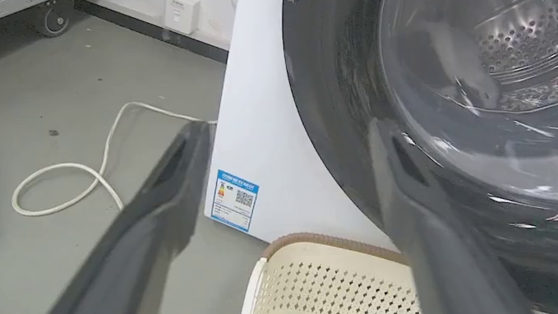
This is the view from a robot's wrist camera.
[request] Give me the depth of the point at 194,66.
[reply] ~1.136 m
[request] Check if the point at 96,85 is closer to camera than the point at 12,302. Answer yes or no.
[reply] no
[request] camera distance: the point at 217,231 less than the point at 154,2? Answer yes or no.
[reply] yes
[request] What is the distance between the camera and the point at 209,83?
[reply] ~1.080 m
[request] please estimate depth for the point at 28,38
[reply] ~1.082 m
